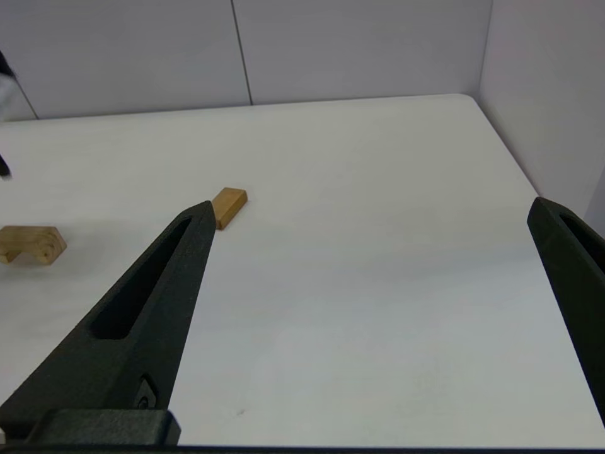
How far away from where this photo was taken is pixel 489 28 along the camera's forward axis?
23.69 inches

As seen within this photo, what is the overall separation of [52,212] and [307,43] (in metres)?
0.44

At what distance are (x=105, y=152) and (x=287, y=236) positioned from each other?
36.5 centimetres

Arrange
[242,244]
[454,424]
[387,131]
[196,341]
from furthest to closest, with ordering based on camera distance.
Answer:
[387,131], [242,244], [196,341], [454,424]

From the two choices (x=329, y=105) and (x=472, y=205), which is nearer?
(x=472, y=205)

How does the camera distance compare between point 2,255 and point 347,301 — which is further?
point 2,255

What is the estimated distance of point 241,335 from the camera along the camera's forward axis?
327 mm

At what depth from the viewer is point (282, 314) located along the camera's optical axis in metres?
0.34

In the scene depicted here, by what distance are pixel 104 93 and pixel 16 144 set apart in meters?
0.16

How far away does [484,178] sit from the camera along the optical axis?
46.4cm

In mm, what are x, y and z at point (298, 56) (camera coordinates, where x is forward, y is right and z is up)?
(666, -6, 278)

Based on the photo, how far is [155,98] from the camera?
2.372ft

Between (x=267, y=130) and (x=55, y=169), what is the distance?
0.30 m

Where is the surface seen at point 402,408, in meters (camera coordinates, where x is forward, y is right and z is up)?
(0.262, 0.066, -0.119)

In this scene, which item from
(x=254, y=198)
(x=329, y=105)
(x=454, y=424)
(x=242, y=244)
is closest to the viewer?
(x=454, y=424)

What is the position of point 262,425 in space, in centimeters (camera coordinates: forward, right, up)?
(26.7, -2.6, -13.0)

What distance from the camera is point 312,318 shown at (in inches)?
13.04

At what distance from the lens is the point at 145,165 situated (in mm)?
583

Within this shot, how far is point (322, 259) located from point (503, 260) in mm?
167

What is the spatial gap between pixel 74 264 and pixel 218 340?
19.9 cm

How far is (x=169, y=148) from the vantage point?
0.62 m

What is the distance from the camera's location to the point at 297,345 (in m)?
0.31

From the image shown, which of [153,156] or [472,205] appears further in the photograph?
[153,156]
